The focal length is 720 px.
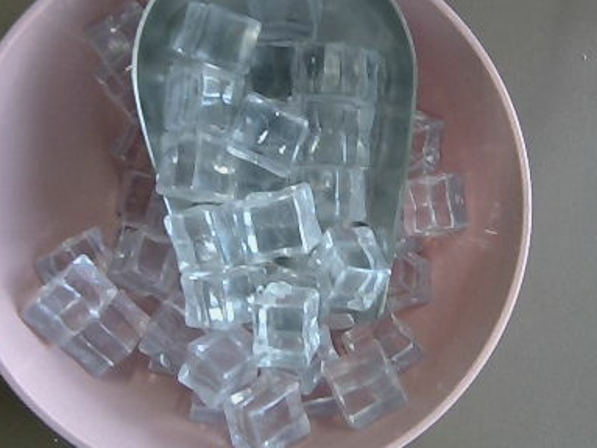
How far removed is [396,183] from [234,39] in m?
0.08

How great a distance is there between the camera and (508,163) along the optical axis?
0.872ft

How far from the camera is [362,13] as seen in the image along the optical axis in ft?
0.84

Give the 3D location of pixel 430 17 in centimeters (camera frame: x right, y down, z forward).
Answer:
(4.9, -7.6, 26.3)

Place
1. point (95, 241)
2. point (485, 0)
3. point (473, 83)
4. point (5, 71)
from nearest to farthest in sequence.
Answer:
point (5, 71)
point (473, 83)
point (95, 241)
point (485, 0)

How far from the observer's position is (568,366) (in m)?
0.36

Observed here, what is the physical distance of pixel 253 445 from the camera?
265mm

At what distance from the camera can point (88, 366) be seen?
0.28 metres

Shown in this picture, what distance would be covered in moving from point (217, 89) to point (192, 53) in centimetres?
1.6

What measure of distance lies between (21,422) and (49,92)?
0.508 ft

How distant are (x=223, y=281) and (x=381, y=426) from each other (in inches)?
3.10

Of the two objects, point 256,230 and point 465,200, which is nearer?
point 256,230

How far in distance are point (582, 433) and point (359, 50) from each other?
8.95 inches

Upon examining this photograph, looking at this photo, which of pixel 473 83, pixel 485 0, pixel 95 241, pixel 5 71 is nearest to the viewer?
pixel 5 71

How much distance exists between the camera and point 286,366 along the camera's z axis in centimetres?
25.9

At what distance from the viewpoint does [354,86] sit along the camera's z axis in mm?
261

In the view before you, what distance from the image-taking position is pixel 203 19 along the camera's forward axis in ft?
0.84

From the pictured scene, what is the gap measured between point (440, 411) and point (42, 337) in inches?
5.81

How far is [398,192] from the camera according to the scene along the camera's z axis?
255 mm

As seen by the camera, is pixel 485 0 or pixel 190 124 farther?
pixel 485 0

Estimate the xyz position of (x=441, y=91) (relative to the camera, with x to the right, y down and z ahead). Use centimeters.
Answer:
(5.8, -5.4, 28.9)

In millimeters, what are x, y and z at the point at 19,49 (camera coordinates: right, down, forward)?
(-95, -60, 250)

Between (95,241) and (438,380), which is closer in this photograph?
(438,380)
